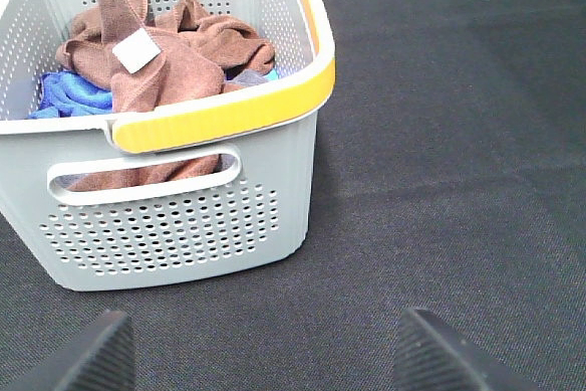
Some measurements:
left or right from the gripper to the blue cloth at column 68, row 94 ... left
hand lateral shift for the reddish-brown towel at column 151, row 56 ... left by 4 inches
the grey perforated basket at column 175, row 221 left-right relation to gripper ... left
lens-to-blue cloth at column 68, row 94 distance ... 19 inches
